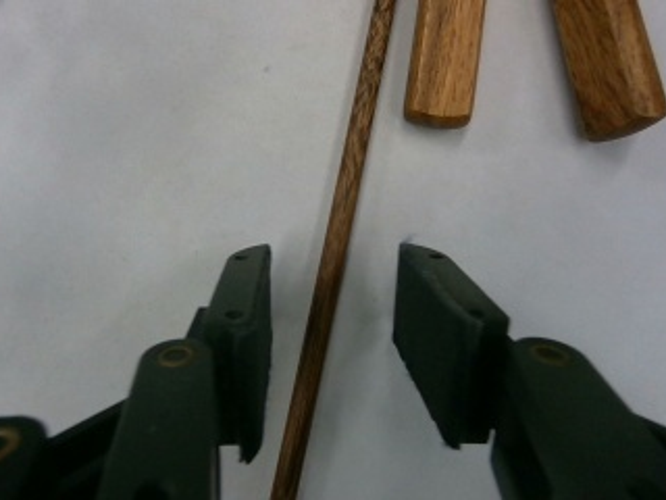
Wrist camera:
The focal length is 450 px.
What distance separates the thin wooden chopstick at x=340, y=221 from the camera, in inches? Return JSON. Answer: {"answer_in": 4.6}
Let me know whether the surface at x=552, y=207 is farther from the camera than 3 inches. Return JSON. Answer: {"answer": true}
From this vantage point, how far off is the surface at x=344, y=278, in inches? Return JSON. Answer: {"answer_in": 4.7}
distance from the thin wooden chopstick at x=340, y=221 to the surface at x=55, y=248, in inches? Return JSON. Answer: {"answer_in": 3.0}
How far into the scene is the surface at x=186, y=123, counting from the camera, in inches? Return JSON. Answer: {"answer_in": 4.6}
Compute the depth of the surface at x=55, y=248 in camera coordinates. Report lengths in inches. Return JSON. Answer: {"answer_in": 4.4}
